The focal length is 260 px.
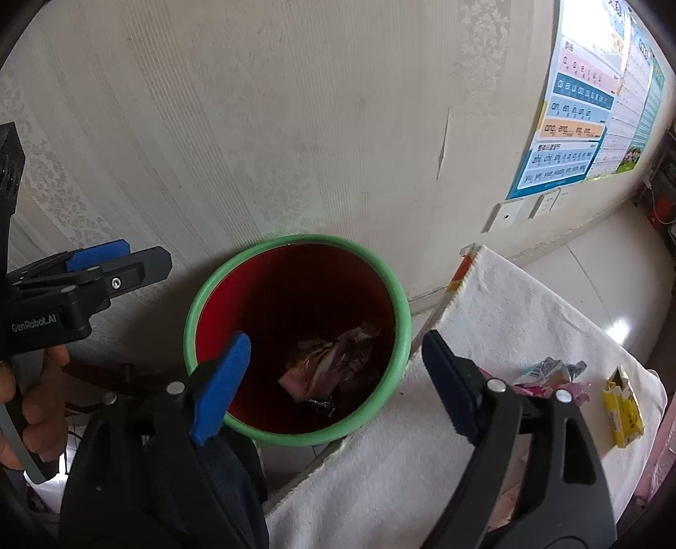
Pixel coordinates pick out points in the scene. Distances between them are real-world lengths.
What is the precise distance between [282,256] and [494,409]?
1.010 ft

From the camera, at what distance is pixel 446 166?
0.323m

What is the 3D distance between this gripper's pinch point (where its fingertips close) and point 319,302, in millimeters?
277

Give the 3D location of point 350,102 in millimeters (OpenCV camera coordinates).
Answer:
(13, -160, 219)

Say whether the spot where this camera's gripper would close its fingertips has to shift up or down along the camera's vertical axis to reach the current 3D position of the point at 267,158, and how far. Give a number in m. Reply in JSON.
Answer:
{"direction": "up", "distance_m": 0.147}

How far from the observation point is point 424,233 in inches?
17.38

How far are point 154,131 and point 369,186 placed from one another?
0.258 meters

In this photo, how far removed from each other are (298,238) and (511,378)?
30.5cm

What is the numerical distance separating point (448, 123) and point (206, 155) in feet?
0.905

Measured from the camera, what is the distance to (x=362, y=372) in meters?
0.348

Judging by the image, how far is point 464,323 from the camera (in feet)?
0.853

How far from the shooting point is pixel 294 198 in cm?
30.2

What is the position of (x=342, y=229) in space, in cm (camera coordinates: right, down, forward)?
(0.8, -5.2, 37.1)

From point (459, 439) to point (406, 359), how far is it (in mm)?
109

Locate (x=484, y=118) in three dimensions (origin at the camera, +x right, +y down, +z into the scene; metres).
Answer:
(0.197, -0.195, 0.264)

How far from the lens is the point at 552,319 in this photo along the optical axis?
241 mm

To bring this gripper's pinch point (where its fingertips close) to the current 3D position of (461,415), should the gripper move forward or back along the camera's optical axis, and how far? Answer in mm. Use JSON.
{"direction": "back", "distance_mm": 59}

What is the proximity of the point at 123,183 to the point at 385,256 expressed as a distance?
16.46 inches

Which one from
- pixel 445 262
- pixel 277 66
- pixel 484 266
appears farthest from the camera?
pixel 445 262

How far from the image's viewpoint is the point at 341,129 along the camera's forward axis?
0.243 meters

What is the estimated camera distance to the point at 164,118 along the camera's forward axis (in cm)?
16.9

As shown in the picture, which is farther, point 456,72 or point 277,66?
point 456,72

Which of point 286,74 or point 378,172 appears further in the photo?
point 378,172

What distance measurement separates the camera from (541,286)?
268mm

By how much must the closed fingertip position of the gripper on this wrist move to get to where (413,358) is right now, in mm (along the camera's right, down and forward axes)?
(78, 59, 116)

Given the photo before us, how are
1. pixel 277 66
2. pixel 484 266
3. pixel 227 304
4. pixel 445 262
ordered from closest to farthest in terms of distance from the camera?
pixel 277 66, pixel 484 266, pixel 227 304, pixel 445 262

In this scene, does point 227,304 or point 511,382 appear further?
point 227,304
